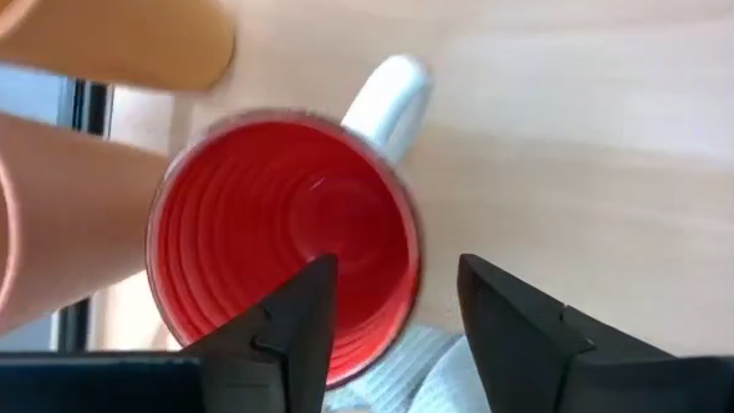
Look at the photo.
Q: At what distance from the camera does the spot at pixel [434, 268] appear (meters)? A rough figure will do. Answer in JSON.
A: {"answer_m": 0.22}
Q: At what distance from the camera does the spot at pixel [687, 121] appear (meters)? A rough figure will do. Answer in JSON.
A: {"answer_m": 0.19}
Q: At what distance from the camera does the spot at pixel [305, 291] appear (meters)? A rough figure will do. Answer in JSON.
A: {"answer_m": 0.08}
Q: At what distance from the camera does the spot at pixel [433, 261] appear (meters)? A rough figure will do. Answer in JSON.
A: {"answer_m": 0.22}
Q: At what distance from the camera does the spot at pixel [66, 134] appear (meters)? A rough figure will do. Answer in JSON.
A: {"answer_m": 0.16}
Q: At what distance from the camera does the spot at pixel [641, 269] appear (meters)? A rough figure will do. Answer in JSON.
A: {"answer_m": 0.20}
